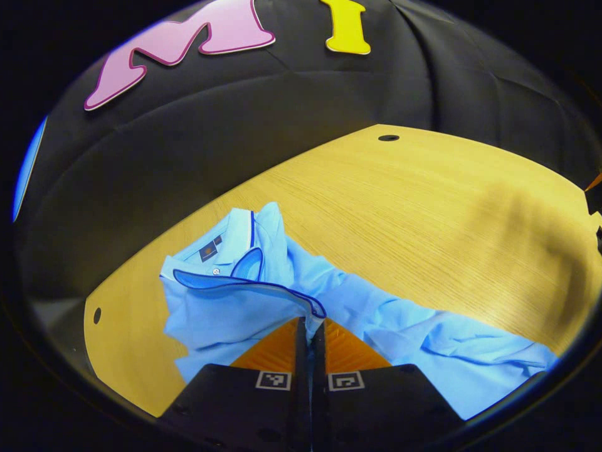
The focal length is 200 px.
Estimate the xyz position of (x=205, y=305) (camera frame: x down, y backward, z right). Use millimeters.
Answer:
(90, -172, -98)

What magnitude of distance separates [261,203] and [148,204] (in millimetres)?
235

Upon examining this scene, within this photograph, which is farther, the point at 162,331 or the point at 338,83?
the point at 338,83

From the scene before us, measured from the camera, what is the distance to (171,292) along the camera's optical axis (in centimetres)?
20.3

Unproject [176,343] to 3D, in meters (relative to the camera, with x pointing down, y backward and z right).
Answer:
(0.151, -0.161, -0.147)

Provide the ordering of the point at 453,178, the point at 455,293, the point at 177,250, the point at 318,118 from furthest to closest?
the point at 318,118
the point at 177,250
the point at 453,178
the point at 455,293

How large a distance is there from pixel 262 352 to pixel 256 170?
1.254 feet

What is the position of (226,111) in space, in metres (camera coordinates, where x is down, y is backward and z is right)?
(-0.223, -0.276, -0.131)

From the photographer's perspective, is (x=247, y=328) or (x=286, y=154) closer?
(x=247, y=328)

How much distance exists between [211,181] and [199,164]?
4.9 centimetres

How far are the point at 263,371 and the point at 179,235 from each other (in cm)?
36.2

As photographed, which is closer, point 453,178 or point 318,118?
point 453,178

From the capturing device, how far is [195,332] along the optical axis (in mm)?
148

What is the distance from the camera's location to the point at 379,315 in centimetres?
12.6

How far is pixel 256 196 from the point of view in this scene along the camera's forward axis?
0.34 meters

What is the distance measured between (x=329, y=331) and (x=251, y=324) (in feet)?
0.24

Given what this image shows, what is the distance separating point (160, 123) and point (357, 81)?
439 mm

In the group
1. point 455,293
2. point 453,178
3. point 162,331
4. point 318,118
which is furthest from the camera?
point 318,118

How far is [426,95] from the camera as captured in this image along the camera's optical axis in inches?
17.78

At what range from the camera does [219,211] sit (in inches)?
13.92

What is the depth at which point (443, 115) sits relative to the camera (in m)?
0.48

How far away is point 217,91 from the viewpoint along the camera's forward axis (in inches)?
9.55

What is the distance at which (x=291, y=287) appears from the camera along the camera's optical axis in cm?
17.7
